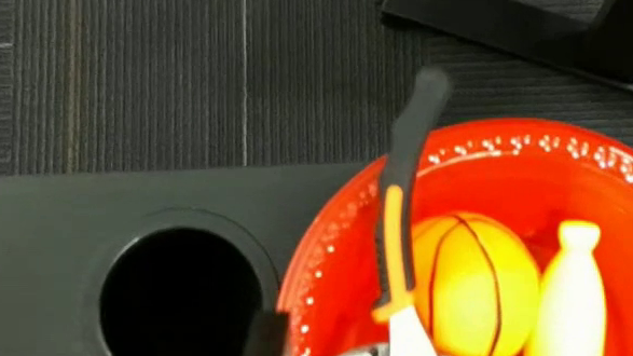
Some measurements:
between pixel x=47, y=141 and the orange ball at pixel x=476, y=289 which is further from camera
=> The more distant is pixel x=47, y=141.
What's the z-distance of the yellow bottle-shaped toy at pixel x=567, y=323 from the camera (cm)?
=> About 28.4 cm.
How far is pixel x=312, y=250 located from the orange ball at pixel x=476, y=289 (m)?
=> Best guess: 0.062 m.
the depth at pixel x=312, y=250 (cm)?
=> Roughly 29.2 cm from the viewpoint.
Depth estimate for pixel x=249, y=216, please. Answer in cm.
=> Depth: 34.4 cm.
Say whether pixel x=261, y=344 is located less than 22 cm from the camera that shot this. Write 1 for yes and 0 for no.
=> 1
